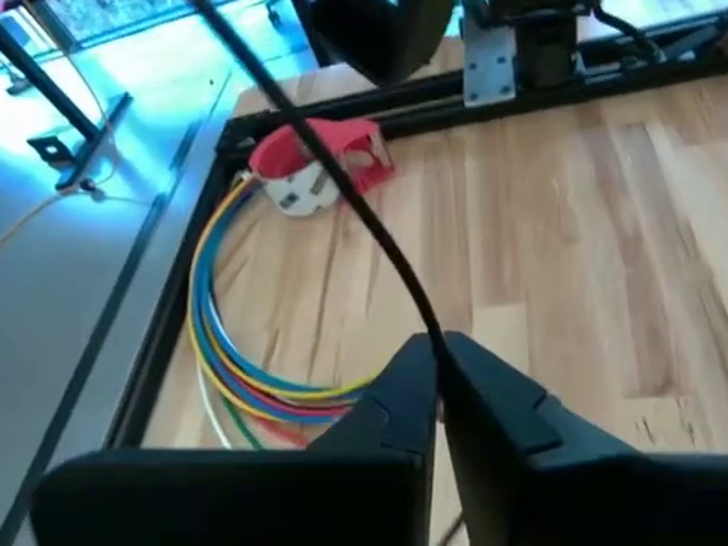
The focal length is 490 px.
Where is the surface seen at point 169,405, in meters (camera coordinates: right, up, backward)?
(-0.164, -0.112, -0.418)

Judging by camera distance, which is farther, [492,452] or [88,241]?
[88,241]

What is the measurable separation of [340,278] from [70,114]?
2716mm

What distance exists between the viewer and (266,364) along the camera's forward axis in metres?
0.41

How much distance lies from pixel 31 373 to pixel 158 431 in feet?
5.53

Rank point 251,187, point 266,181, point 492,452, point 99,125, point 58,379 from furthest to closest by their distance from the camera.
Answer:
point 99,125, point 58,379, point 251,187, point 266,181, point 492,452

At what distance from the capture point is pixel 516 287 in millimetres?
375

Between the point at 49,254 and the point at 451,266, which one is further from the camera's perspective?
the point at 49,254

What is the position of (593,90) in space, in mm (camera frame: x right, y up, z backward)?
(219, 174, -457)

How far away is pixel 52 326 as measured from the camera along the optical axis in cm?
187.0

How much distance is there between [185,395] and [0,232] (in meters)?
2.60

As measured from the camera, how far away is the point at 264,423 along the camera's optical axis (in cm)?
37.7

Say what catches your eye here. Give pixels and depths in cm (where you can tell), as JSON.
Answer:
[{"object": "cord", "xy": [375, 225]}, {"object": "red clip", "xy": [342, 134], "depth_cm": 46.7}]

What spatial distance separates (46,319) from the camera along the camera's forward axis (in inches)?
75.31

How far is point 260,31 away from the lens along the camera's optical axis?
9.428ft

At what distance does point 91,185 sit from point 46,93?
499 mm

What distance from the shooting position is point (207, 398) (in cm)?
40.6

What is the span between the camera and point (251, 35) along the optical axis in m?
2.87
